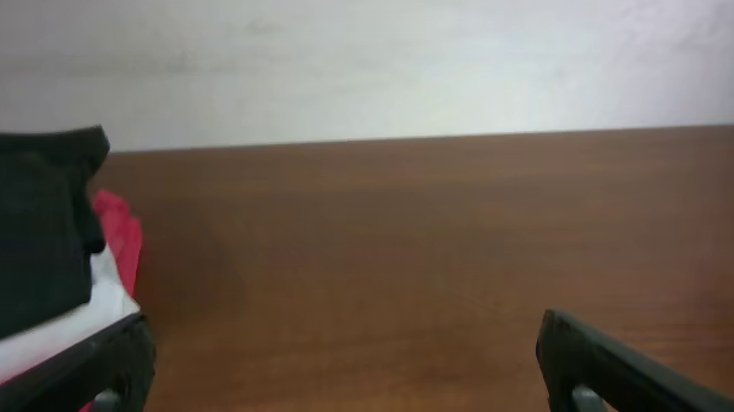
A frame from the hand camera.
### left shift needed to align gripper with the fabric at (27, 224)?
yes

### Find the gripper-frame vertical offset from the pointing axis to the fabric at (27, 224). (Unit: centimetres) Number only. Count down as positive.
3.9

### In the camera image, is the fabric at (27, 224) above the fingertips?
yes

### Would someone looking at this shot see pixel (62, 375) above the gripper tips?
no

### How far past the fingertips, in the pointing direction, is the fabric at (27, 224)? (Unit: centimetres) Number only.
11.7

